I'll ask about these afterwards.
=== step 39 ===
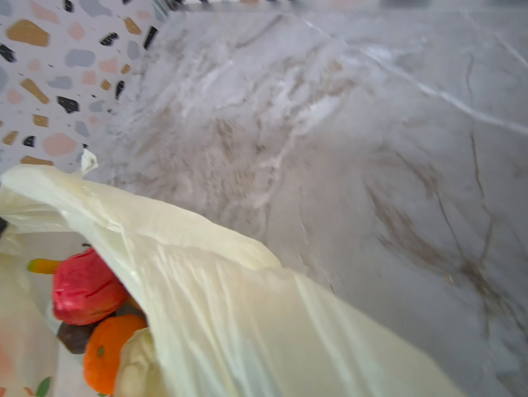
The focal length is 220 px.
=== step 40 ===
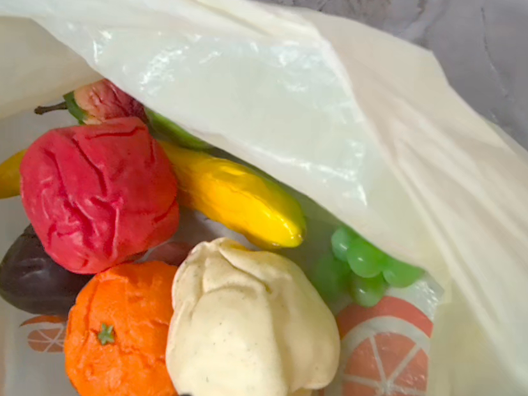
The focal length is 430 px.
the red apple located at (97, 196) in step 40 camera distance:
20.7 centimeters.
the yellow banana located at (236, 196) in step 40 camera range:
22.0 centimeters.
